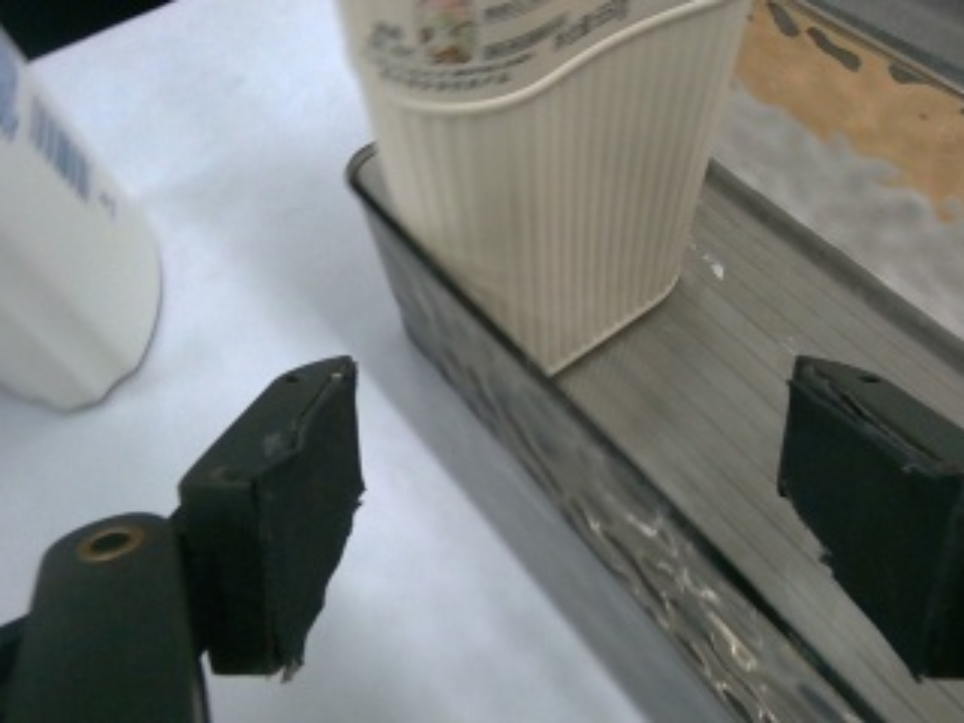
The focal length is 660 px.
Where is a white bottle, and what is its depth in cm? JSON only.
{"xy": [16, 248], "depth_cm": 18.1}
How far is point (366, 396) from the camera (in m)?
0.23
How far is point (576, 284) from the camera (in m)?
0.19
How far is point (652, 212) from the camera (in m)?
0.19
